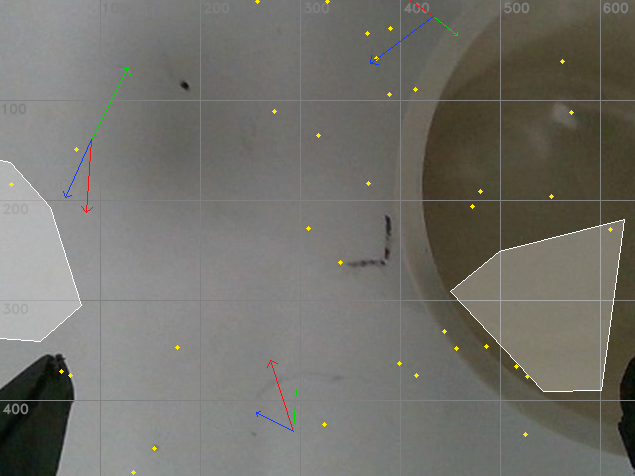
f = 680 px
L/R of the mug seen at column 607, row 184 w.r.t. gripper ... right
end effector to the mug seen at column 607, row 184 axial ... 3.6 inches
